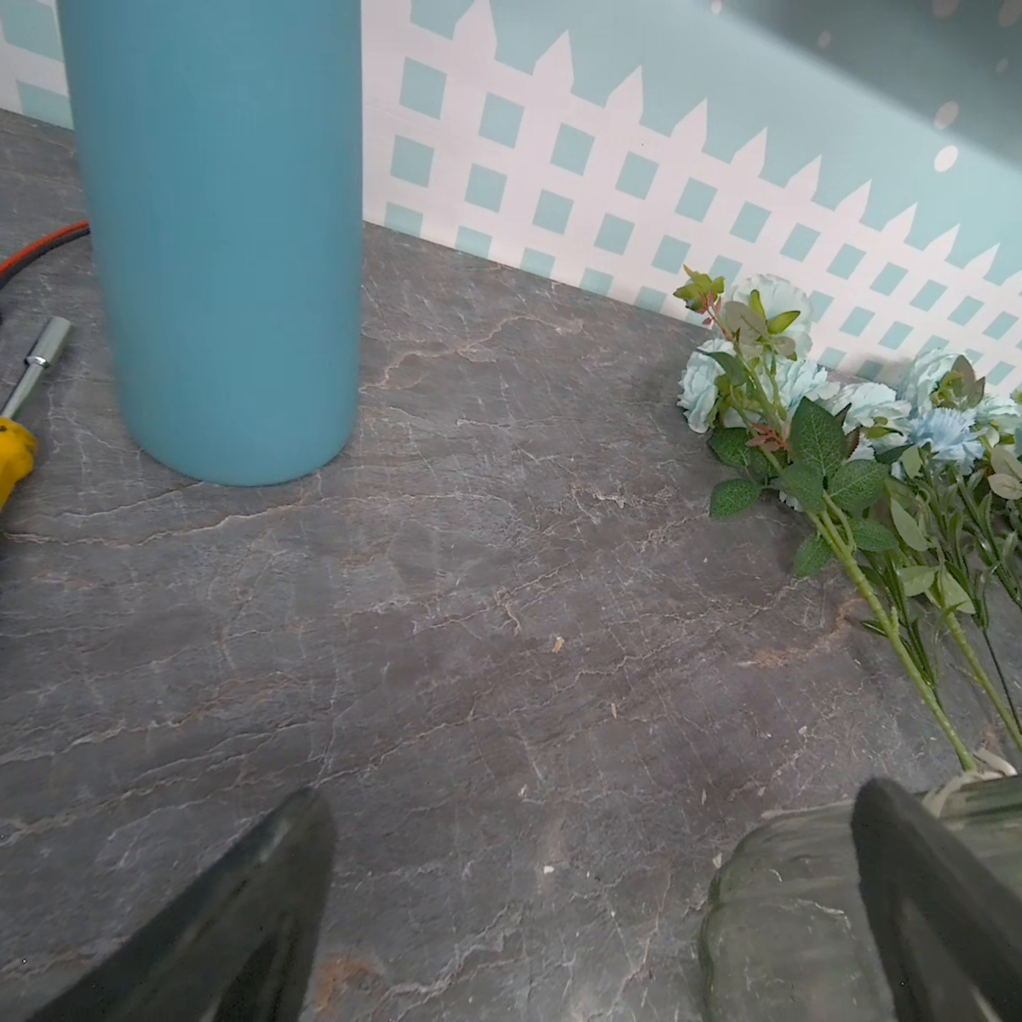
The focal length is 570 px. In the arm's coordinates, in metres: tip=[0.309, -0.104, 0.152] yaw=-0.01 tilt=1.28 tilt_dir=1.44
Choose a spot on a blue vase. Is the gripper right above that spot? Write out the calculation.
Blue vase: at (217, 94)
Spot straight below the gripper: (435, 965)
Gap right in the picture: about -0.121 m
Gap up in the picture: about 0.157 m
Picture right, in the arm's axes = (cos(yaw), sin(yaw)) = (cos(-0.01), sin(-0.01)) = (1.000, -0.010)
Picture up, in the arm's axes = (-sin(yaw), cos(yaw)) = (0.010, 1.000)
Move = gap right * picture right + gap up * picture up = -0.121 * (1.000, -0.010) + 0.157 * (0.010, 1.000) = (-0.119, 0.158) m
Goal = tip + move = (0.309, -0.104) + (-0.119, 0.158) = (0.190, 0.054) m
Length of the move = sqrt((-0.119)^2 + 0.158^2) = 0.198 m
Lined up (within 0.02 m)? 0.198 >= 0.02, so no
